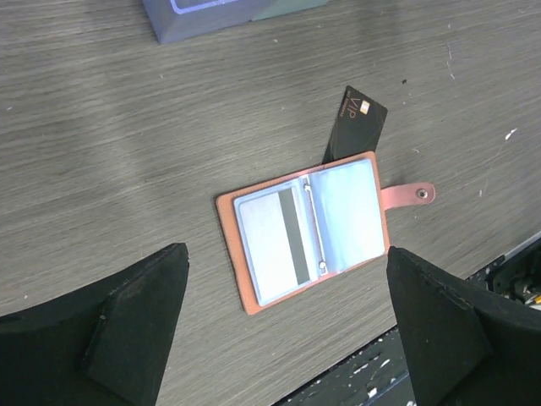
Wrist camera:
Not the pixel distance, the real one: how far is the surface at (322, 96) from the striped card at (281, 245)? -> 13 cm.
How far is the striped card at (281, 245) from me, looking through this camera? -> 31 cm.
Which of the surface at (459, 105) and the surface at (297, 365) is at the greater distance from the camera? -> The surface at (459, 105).
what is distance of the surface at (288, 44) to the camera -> 30 cm.
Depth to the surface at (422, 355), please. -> 10 cm.
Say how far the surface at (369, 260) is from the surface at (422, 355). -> 26 cm.
